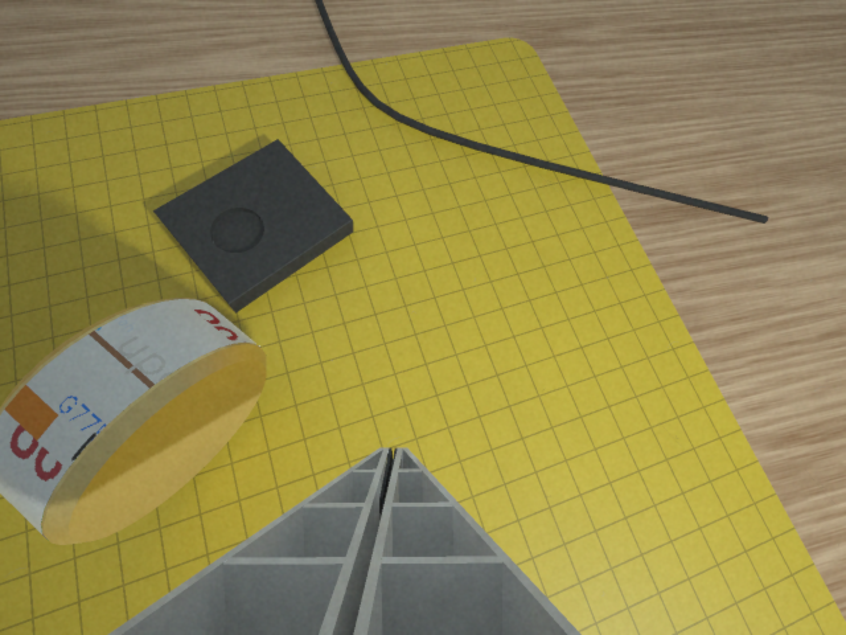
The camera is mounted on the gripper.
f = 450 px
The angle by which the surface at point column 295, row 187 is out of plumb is 90°.
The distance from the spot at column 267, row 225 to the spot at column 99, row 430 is 13.1 centimeters.
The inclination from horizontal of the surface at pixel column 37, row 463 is 26°.
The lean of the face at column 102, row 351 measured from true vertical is 76°.
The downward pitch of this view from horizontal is 69°.
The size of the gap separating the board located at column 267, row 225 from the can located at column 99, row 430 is 2.0 centimeters.
